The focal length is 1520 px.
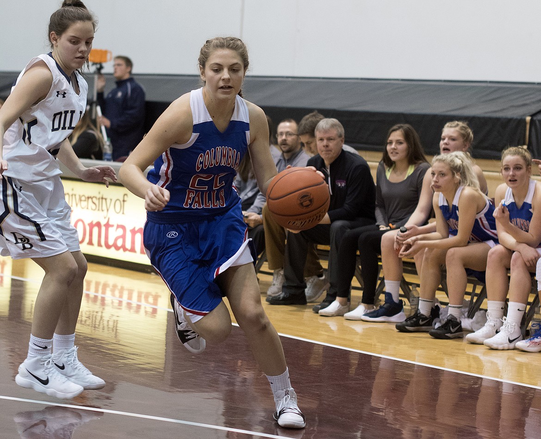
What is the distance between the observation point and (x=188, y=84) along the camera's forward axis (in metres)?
24.4

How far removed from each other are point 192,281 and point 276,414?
2.34ft

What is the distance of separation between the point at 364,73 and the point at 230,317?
15500mm

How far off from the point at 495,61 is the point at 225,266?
1347cm

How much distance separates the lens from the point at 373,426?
6914 millimetres

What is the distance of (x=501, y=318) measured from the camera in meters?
11.0

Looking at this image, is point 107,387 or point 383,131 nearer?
point 107,387

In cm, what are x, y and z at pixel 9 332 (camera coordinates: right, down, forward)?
(-169, 73, 977)

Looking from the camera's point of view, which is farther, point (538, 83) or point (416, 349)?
point (538, 83)

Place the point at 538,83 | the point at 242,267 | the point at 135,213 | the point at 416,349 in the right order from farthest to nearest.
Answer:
the point at 538,83, the point at 135,213, the point at 416,349, the point at 242,267

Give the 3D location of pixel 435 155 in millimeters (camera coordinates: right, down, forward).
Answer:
(1906, -744, 17484)

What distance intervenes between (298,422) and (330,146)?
20.9 feet

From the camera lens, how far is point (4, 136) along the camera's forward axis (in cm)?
724

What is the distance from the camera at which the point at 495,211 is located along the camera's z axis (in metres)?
10.7

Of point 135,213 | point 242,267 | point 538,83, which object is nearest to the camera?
point 242,267

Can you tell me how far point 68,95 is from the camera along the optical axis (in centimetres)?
724

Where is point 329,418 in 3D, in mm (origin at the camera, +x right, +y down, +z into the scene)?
(278, 930, 7082)

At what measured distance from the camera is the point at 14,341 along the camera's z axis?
9305 millimetres

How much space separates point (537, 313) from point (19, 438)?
6.30 metres

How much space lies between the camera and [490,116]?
1661 cm

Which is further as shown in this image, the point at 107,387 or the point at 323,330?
the point at 323,330

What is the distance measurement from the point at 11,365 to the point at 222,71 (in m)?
2.40

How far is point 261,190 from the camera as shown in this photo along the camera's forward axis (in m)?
7.34
